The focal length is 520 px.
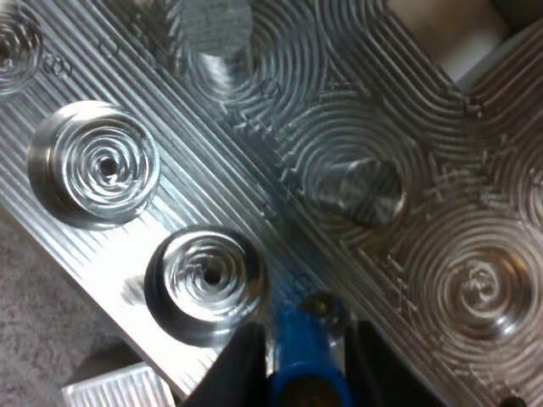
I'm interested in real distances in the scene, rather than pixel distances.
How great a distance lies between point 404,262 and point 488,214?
32 mm

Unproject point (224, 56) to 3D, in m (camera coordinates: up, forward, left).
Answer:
(0.037, 0.123, 0.013)

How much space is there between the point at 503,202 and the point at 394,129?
0.144 ft

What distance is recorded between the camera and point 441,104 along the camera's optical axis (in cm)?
16.9

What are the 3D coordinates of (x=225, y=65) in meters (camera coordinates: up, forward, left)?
(0.046, 0.164, 0.017)

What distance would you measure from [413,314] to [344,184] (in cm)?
6.9

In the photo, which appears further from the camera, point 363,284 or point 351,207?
point 363,284

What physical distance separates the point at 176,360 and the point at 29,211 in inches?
2.67

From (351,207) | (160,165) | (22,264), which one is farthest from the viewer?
(22,264)

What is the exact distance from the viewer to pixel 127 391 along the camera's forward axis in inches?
7.86

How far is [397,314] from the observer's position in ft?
0.569

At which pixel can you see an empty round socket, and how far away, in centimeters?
(206,280), 17.6 centimeters

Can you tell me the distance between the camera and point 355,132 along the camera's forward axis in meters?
0.168

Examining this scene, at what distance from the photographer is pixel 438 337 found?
6.88 inches

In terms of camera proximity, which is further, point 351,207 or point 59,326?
point 59,326

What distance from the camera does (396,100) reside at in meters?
0.168

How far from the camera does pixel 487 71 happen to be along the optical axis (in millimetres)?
171

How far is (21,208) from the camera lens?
16.7 cm

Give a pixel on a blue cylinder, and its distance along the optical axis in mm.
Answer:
(300, 366), 93 mm
